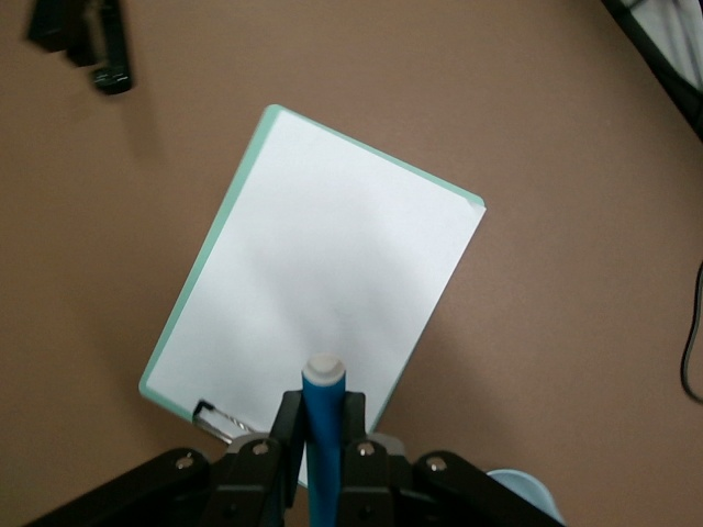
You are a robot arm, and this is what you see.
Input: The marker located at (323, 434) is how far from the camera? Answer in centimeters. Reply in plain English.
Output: Its depth is about 14.8 cm.
